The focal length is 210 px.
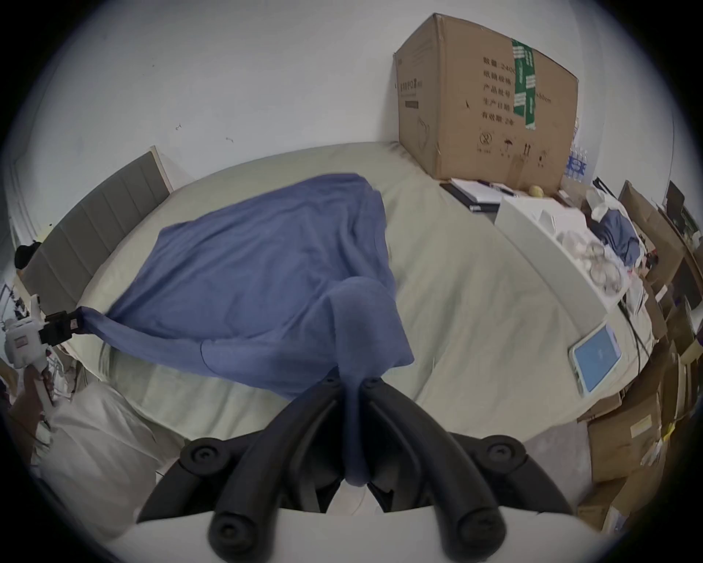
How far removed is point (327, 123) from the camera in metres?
0.87

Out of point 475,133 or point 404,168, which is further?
point 404,168

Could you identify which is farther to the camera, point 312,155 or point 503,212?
point 312,155

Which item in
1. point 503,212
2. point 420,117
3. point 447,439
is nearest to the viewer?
point 447,439

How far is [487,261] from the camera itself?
28.9cm

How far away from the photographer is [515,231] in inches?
11.98

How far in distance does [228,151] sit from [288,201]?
0.96m

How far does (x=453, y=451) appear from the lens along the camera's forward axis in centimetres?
4.3

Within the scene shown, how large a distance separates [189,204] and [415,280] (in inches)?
34.68

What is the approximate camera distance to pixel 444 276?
0.901 ft

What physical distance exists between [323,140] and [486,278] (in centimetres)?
106.1

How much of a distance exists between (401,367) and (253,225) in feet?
1.20

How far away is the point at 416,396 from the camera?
0.18 meters

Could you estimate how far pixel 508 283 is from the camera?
25.4cm

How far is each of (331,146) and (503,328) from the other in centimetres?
106.1

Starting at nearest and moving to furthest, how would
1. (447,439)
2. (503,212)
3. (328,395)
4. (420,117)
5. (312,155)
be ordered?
(447,439) < (328,395) < (503,212) < (420,117) < (312,155)

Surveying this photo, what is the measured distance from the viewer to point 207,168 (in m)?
0.98

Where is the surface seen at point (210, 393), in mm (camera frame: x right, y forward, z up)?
(-169, 190, -134)

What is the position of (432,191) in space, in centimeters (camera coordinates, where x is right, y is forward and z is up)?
(20.1, 46.0, 22.3)

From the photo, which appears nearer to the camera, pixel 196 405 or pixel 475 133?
pixel 196 405

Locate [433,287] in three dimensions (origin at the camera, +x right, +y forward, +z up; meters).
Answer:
(0.110, 0.263, -0.008)

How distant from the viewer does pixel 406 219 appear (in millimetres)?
376
